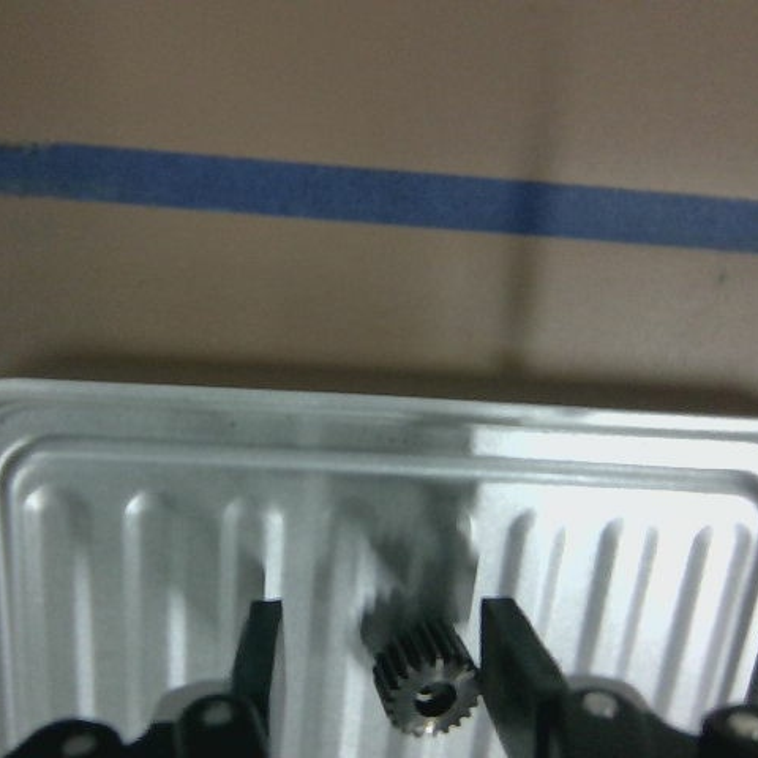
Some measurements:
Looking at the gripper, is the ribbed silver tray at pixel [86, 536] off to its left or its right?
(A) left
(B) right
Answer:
(A) left
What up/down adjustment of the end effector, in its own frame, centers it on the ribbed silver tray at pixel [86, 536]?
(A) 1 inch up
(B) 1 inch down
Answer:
(A) 1 inch up
